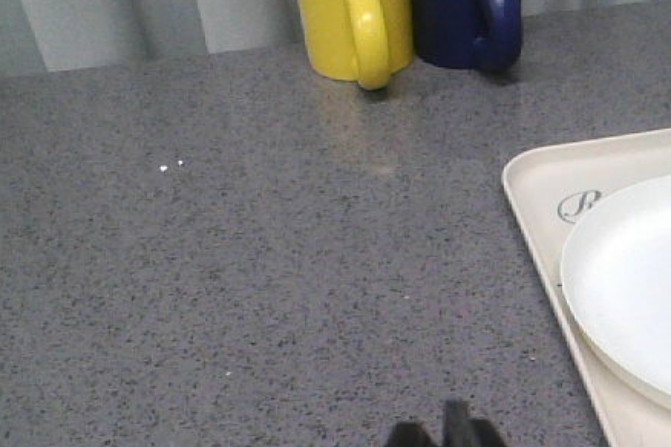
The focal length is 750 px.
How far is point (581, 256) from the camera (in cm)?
40.4
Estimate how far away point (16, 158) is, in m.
0.532
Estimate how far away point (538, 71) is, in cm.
58.8
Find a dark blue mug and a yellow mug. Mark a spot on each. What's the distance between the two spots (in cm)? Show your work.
Dark blue mug: at (466, 22), depth ≈ 56.7 cm
Yellow mug: at (354, 9), depth ≈ 52.9 cm
Gap across the image ≈ 8.0 cm
Depth gap = 56.7 − 52.9 = 3.8 cm
Total distance = √(gap across the image² + depth gap²) = √(8.0² + 3.8²) = 8.9 cm
